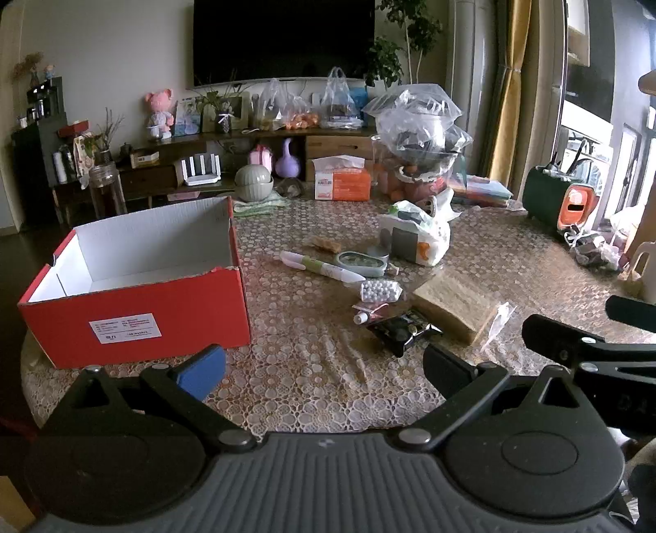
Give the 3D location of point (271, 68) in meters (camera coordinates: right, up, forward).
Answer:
(-0.347, 1.322, 1.647)

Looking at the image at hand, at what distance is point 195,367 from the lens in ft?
0.331

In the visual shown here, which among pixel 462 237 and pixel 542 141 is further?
pixel 542 141

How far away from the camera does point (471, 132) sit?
1631 millimetres

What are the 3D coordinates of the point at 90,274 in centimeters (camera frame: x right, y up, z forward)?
(-40.5, -0.4, 41.8)

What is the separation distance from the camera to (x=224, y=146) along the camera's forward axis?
195.5 cm

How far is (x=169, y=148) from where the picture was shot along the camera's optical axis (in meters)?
1.746

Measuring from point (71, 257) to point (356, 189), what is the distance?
60.4cm

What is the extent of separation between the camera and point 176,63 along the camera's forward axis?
1.588 metres

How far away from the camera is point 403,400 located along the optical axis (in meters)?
0.282

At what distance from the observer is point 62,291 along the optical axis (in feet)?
1.039

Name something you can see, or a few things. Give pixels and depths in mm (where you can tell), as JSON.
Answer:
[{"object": "lace cloth", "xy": [320, 381]}, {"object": "bagged bread slice", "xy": [453, 306], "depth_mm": 367}, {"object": "white-green pen", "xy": [320, 267], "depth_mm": 453}, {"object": "tissue box", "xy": [342, 182], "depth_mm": 692}, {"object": "small tube", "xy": [361, 317], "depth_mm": 361}, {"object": "grey-green bowl", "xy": [254, 188], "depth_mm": 658}]

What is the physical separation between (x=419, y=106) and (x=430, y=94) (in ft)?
0.144

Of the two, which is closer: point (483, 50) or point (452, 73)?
point (483, 50)

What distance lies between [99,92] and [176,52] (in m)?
0.742

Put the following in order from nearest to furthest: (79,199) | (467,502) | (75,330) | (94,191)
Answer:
(467,502), (75,330), (94,191), (79,199)

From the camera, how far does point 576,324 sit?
361 mm

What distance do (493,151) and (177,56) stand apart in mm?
2181
